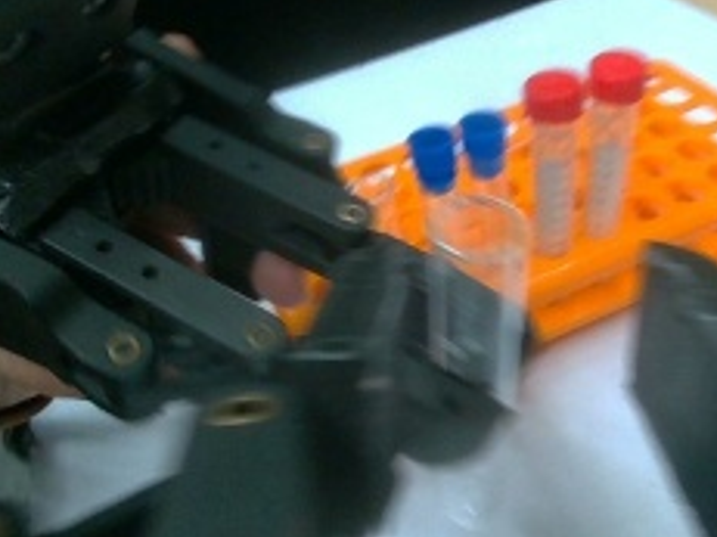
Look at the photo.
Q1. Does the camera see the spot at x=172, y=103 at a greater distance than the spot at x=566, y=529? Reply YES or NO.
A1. NO.

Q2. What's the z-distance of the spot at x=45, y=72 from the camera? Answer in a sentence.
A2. The camera is 145mm from the spot at x=45, y=72.

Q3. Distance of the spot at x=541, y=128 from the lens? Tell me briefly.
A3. Close to 222mm.

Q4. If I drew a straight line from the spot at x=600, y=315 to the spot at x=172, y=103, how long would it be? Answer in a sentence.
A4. It comes to 198mm.

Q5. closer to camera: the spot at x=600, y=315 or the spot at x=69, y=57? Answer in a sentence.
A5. That's the spot at x=69, y=57.

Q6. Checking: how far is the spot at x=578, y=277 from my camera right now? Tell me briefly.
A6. Somewhere near 259mm.

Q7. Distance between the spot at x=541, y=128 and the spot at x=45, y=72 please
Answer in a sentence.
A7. It's about 146mm.

